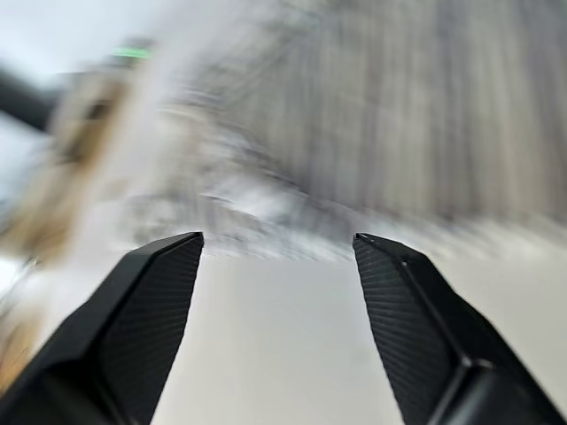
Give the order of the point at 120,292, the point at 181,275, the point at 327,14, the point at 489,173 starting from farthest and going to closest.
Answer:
1. the point at 327,14
2. the point at 489,173
3. the point at 181,275
4. the point at 120,292

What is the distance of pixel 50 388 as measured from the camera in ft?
0.147

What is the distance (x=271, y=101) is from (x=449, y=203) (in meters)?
0.182

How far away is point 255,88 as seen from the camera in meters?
0.266

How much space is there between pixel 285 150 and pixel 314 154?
1.11 inches

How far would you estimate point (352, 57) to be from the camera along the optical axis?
202 millimetres

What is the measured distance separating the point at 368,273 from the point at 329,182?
0.092 meters

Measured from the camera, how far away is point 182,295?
8.3 centimetres

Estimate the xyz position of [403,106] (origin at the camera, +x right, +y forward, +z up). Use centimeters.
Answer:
(6.8, 15.7, 7.0)

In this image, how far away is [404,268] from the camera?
0.066 metres

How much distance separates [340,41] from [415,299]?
22.9cm

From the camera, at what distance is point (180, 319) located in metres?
0.082

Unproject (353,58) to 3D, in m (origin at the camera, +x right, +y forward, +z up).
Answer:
(0.050, 0.200, 0.125)

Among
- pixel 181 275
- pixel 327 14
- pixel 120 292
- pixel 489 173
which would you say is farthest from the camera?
pixel 327 14

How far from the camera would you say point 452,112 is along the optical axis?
0.137 metres

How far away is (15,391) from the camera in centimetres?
4.1

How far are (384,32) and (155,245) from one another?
0.695 feet

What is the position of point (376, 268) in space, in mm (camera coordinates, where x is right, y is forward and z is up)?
(27, 80, -13)

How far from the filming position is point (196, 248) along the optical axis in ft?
0.314

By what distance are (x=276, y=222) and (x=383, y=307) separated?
0.369 ft

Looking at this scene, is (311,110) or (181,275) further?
(311,110)

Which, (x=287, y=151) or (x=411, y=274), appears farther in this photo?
(x=287, y=151)
